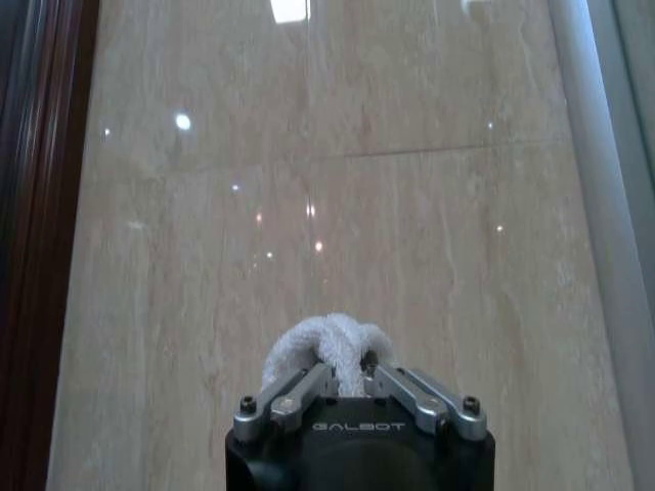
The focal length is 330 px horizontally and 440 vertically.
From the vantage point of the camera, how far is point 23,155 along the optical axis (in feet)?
1.10

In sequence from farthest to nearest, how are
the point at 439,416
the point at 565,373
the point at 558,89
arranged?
the point at 558,89 > the point at 565,373 > the point at 439,416

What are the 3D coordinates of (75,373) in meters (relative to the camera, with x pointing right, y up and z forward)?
(-0.238, -0.086, 0.305)

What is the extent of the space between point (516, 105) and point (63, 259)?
1.455ft

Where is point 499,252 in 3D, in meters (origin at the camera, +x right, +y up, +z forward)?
(0.143, -0.002, 0.290)

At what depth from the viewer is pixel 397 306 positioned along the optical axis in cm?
28.8

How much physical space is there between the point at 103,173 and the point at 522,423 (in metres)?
0.42

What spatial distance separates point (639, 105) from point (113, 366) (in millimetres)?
474

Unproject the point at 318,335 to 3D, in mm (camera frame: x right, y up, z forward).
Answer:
(-8, -34, 179)

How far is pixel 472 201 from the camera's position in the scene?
30.2 centimetres

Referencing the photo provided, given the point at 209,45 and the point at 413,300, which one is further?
the point at 209,45

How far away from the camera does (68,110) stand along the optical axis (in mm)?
342

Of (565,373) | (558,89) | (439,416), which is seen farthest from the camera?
(558,89)

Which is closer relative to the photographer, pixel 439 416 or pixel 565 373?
pixel 439 416

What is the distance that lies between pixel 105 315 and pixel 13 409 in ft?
0.28

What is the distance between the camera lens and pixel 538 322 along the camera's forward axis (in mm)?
274

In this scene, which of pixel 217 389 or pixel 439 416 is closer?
pixel 439 416

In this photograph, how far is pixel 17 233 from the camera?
320 mm

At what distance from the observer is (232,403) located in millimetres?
286

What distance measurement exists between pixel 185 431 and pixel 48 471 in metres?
0.12

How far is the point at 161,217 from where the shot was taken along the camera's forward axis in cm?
32.8

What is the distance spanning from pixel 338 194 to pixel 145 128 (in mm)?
212

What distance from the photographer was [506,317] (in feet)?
0.91
